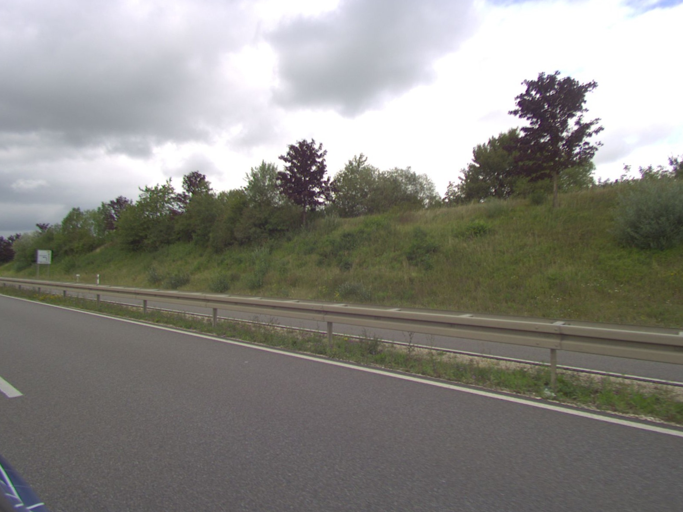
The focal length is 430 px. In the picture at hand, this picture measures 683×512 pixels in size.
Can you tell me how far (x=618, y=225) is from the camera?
19.3 m

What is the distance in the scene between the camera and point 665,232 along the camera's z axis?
17742mm

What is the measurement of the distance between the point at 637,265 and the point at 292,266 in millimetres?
20963

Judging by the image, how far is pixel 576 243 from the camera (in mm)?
20466

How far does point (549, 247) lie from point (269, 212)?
80.0 feet

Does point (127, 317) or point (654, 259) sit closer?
point (127, 317)

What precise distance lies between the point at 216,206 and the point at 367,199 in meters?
17.4

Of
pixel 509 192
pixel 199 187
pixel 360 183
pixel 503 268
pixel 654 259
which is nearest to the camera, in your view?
pixel 654 259

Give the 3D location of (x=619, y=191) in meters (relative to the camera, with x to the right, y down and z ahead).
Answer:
(15.44, -3.49, 23.91)

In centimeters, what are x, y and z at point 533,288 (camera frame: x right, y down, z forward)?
(843, 140, 1887)

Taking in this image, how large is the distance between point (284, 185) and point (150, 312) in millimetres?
25845

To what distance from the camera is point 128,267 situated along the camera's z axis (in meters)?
52.0

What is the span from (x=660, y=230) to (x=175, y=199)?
1843 inches

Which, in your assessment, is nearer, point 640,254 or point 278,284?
point 640,254

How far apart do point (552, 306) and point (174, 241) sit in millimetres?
45820

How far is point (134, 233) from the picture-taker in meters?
52.8

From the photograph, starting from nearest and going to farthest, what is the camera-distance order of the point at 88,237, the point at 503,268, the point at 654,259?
the point at 654,259, the point at 503,268, the point at 88,237

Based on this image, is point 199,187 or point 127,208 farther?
point 127,208

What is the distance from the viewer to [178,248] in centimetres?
4939

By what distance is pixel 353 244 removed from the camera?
1212 inches

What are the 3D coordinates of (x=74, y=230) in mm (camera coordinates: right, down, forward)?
(-46272, -4273, 74626)

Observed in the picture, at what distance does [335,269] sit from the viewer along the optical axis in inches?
1104

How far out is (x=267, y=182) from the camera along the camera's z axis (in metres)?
41.1
